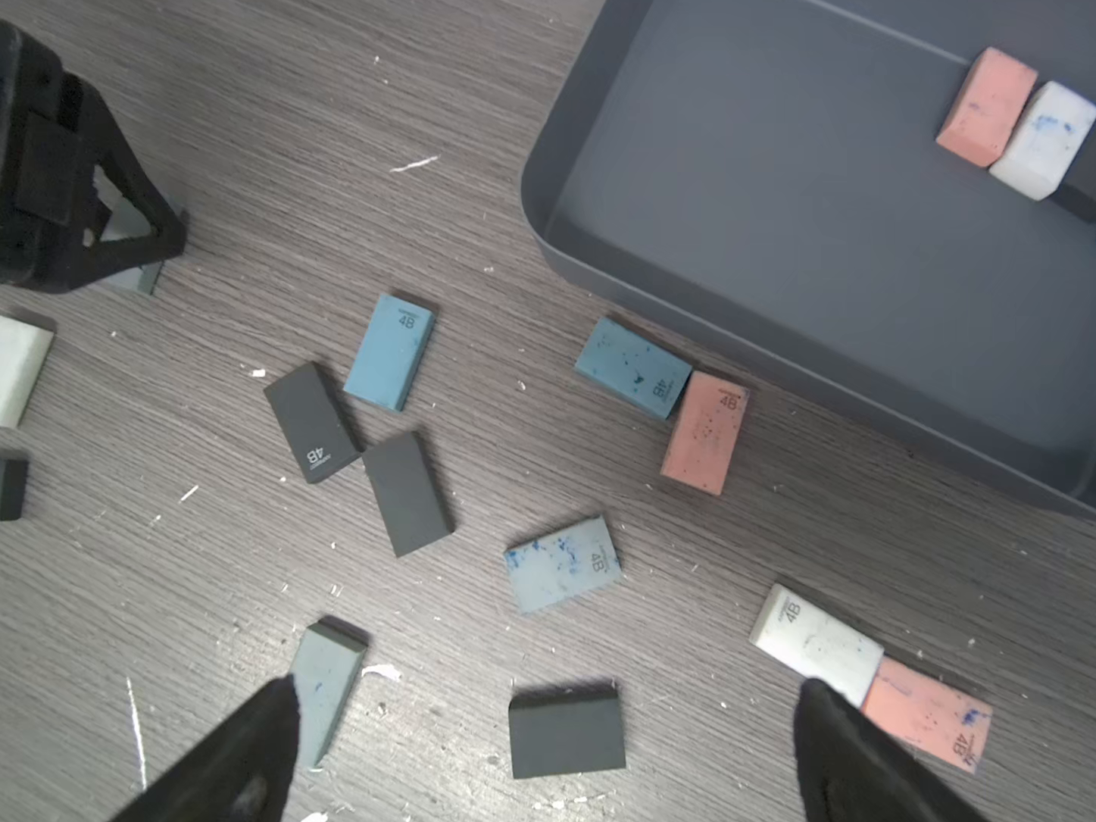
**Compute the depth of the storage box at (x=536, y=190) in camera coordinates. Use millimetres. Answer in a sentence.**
The camera is separated from the storage box at (x=536, y=190) by 213mm.

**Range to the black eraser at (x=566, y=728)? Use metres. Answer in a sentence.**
The estimated depth of the black eraser at (x=566, y=728) from the camera is 0.199m.

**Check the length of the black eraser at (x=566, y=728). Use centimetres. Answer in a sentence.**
End to end, the black eraser at (x=566, y=728) spans about 4.5cm.

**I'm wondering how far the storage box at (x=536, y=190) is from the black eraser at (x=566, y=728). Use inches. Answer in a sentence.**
The vector from the black eraser at (x=566, y=728) to the storage box at (x=536, y=190) has a length of 8.0in.

